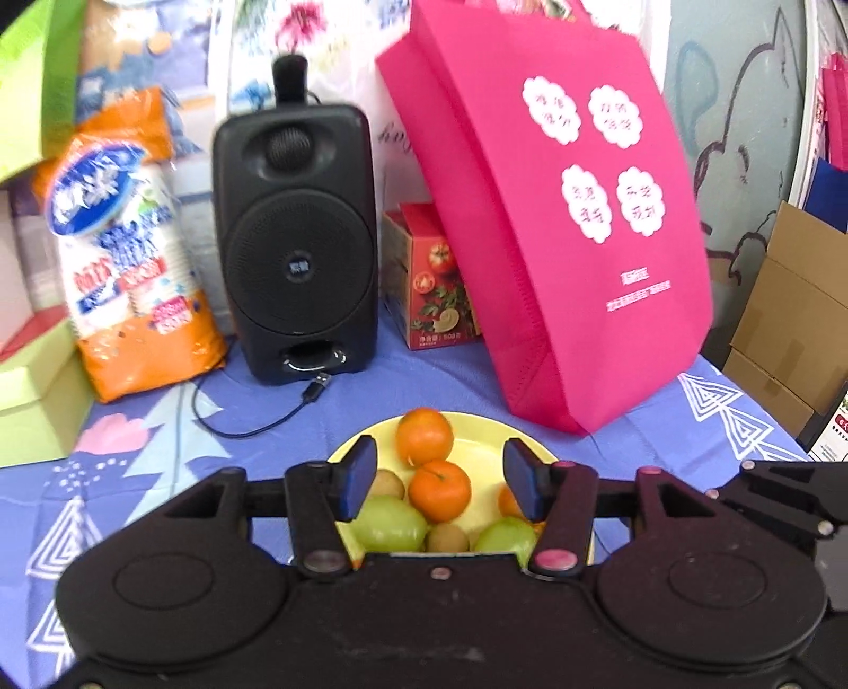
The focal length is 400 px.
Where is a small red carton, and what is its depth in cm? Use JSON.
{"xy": [425, 295], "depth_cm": 35.8}
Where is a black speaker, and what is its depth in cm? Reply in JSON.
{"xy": [292, 173], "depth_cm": 25.4}
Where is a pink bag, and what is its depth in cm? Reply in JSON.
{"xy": [540, 130], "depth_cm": 29.7}
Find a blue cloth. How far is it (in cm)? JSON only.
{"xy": [696, 429], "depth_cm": 32.4}
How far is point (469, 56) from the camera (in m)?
0.26
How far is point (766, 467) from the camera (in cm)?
13.3
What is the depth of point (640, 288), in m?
0.35
